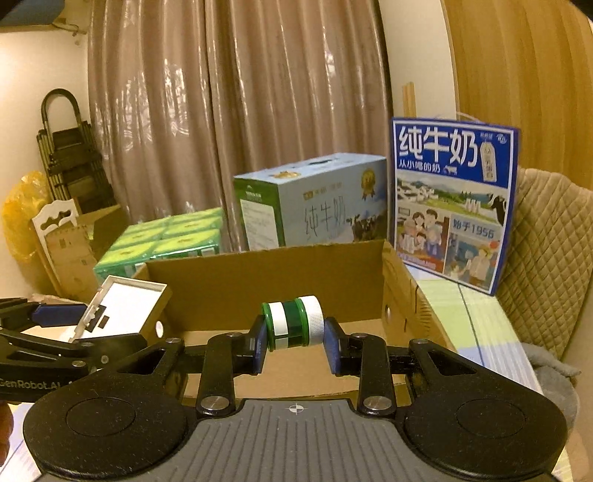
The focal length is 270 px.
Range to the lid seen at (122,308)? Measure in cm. 19.2 cm
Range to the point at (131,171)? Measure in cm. 150.9 cm
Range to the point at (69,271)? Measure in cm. 98.8 cm
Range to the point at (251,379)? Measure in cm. 31.3 cm
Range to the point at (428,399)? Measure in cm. 5.5 cm
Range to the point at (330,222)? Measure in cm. 44.4 cm
